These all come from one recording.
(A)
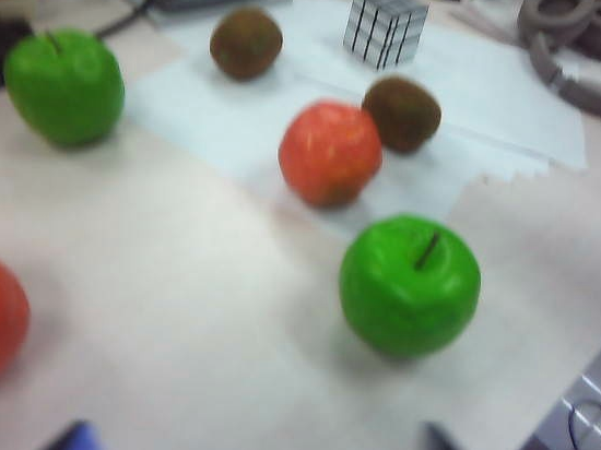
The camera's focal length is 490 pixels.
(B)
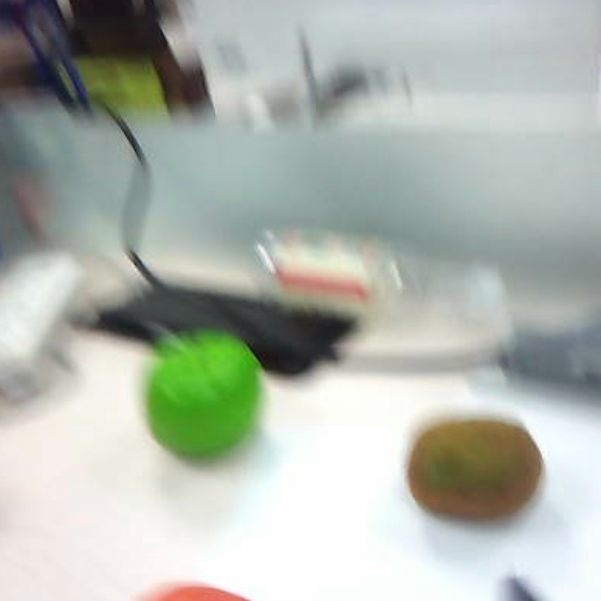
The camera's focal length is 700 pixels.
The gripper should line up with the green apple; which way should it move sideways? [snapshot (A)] right
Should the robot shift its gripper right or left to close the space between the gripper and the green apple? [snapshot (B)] left
